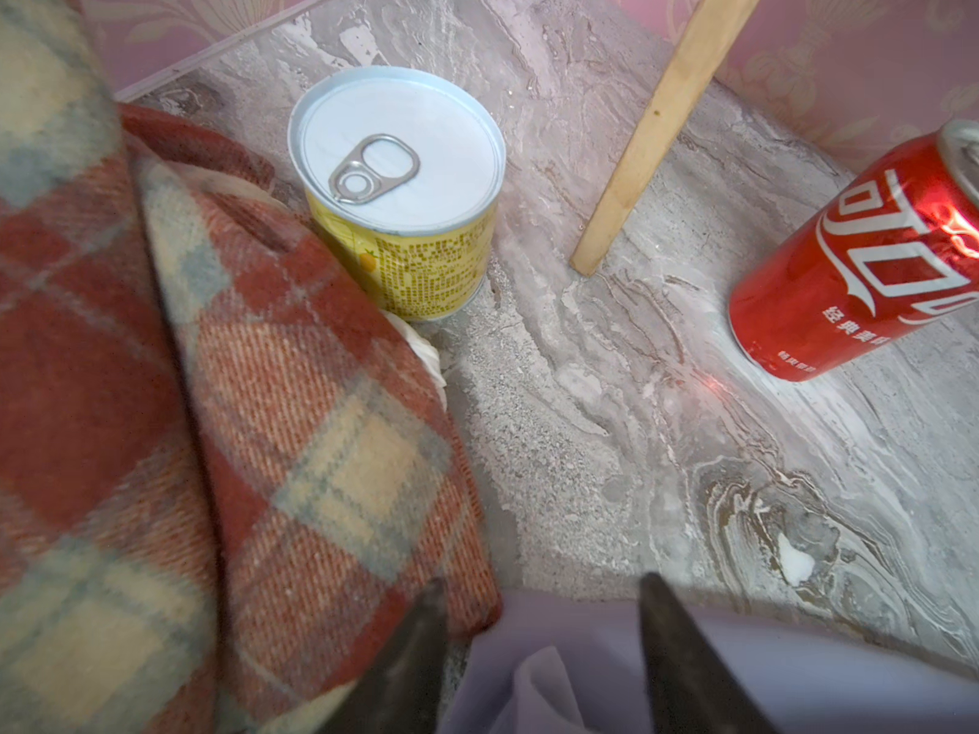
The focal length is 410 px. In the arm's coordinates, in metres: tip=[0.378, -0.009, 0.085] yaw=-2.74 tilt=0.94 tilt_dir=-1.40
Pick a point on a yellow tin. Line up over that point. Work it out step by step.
Yellow tin: at (402, 191)
Where the gripper would land: (504, 585)
Offset right in the picture ≈ -0.047 m
Offset up in the picture ≈ 0.117 m
Picture right, in the arm's axes = (cos(yaw), sin(yaw)) = (cos(-2.74), sin(-2.74)) = (-0.920, -0.391)
Picture up, in the arm's axes = (-sin(yaw), cos(yaw)) = (0.391, -0.920)
Move = offset right × picture right + offset up × picture up = -0.047 × (-0.920, -0.391) + 0.117 × (0.391, -0.920) = (0.089, -0.089) m
Goal = tip + move = (0.378, -0.009) + (0.089, -0.089) = (0.467, -0.098) m
Length of the move = √(0.089² + (-0.089)²) = 0.126 m
Lined up to begin with (within 0.02 m)? 0.126 ≥ 0.02, so no
